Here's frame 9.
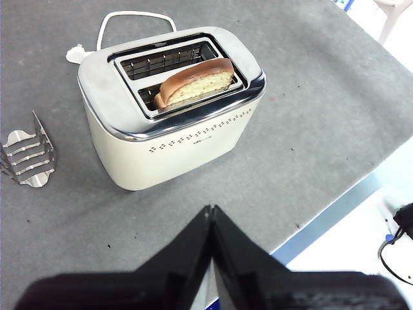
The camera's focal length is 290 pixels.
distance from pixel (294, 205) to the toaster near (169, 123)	0.309 m
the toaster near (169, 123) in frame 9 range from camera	0.352 m
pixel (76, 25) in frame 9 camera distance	0.647 m
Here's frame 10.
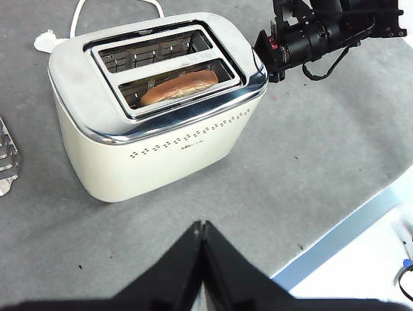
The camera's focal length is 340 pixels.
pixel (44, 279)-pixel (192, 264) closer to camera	pixel (192, 264)
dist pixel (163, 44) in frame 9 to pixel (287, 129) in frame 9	0.329 m
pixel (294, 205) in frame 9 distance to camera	0.543 m
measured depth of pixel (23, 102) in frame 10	0.536 m
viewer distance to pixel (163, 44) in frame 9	0.419 m
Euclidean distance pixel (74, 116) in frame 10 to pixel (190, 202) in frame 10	0.235 m
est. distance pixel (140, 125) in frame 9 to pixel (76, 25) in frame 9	0.447 m
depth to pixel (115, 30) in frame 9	0.664 m
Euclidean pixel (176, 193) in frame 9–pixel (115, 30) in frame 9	0.412 m
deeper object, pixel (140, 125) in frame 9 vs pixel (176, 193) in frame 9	pixel (176, 193) in frame 9
